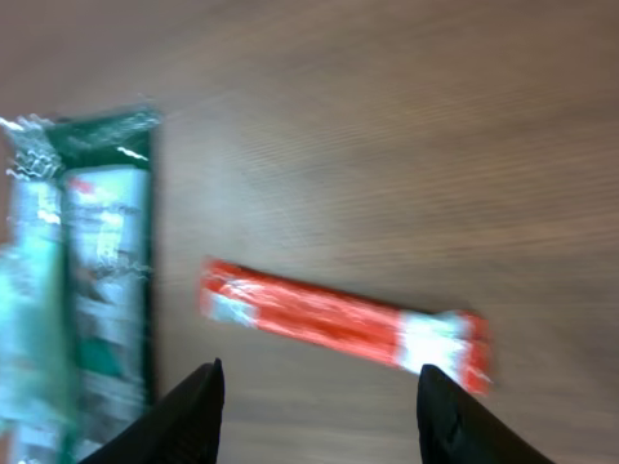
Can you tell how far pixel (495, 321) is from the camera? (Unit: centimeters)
around 17.9 centimeters
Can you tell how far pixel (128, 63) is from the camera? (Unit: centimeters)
around 27.9 centimeters
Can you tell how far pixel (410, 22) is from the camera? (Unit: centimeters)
around 19.5 centimeters
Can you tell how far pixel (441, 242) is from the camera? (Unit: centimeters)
around 18.9 centimeters
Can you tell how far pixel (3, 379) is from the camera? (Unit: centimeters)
around 28.1 centimeters
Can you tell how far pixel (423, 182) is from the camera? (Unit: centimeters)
around 19.3 centimeters
